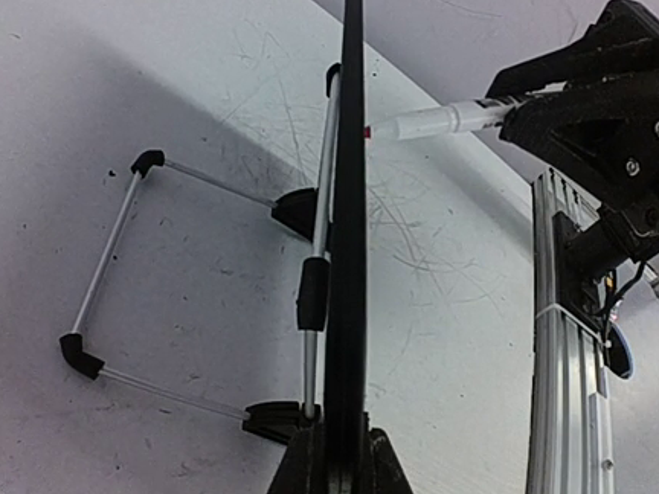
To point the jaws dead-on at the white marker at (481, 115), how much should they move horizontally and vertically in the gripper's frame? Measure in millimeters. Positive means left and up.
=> [-45, 36]
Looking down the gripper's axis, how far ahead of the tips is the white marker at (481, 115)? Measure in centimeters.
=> 9.8
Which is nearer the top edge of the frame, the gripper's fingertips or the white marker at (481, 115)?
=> the white marker at (481, 115)
